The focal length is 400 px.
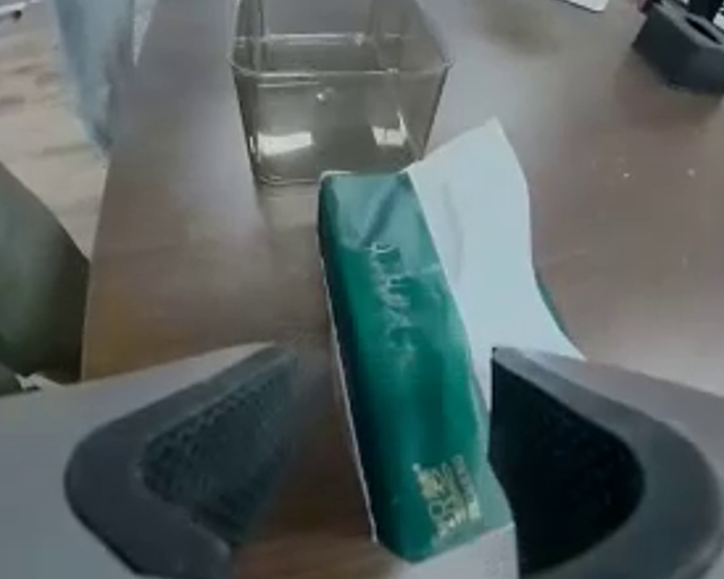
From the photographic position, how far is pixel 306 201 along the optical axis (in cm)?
26.6

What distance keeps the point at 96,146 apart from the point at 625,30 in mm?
1172

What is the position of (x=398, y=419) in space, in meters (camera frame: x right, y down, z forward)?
(0.012, 0.046, 0.145)

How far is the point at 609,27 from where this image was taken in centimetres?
44.6

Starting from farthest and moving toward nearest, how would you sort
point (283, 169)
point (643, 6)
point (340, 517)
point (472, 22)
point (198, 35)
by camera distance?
point (643, 6)
point (472, 22)
point (198, 35)
point (283, 169)
point (340, 517)

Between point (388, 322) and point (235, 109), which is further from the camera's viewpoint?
point (235, 109)

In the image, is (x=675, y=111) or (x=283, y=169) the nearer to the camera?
(x=283, y=169)

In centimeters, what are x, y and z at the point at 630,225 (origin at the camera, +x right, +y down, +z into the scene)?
(21.4, -4.0, 27.8)

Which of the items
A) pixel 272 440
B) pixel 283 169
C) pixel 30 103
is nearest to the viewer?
pixel 272 440

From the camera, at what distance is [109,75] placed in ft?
2.27

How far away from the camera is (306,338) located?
22.8 cm

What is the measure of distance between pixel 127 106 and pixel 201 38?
0.399 ft

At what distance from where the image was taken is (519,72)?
0.36 metres

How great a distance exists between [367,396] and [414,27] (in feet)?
0.82

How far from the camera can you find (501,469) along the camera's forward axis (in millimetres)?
114

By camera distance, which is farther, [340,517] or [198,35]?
[198,35]

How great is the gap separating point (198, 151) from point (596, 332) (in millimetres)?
307

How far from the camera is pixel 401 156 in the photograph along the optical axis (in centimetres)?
26.4

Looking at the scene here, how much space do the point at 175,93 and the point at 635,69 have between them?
55.1cm

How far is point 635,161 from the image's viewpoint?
0.31m

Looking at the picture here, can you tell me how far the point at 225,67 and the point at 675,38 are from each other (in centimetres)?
55.4

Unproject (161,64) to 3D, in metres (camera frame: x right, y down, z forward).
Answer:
(-0.202, -0.205, 0.323)

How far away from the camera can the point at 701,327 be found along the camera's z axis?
240 mm
